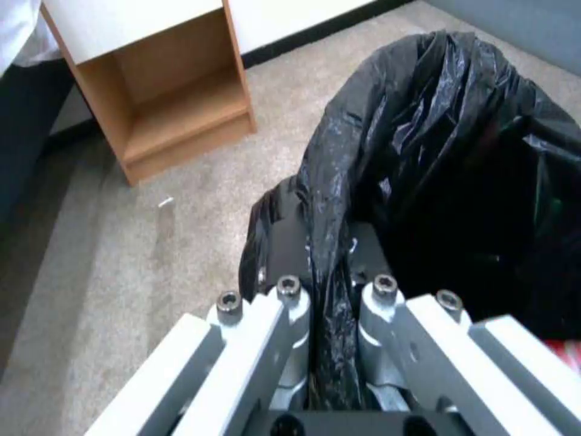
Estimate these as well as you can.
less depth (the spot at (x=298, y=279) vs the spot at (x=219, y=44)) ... spot at (x=298, y=279)
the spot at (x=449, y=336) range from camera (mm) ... 69
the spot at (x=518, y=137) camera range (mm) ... 152
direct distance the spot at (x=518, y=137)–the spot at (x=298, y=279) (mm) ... 138
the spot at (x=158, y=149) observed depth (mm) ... 870
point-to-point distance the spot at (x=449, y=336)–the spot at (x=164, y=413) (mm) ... 66
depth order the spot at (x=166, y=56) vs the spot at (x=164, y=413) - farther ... spot at (x=166, y=56)
